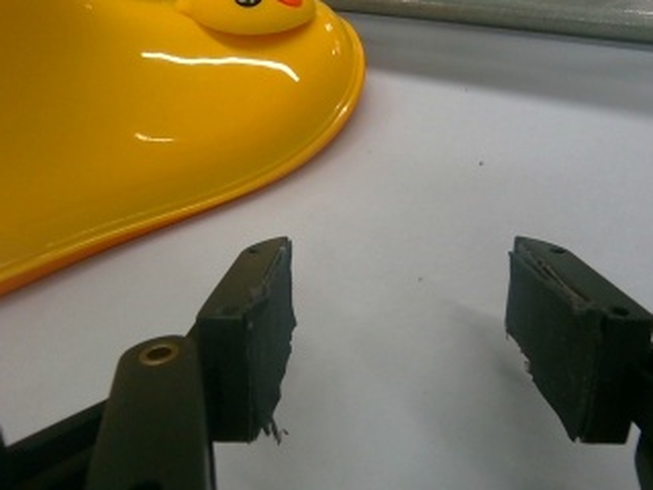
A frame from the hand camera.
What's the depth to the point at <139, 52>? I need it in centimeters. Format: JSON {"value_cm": 17.1}
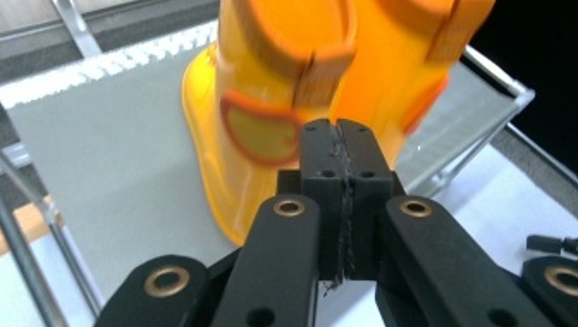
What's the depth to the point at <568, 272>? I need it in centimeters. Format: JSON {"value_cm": 5.8}
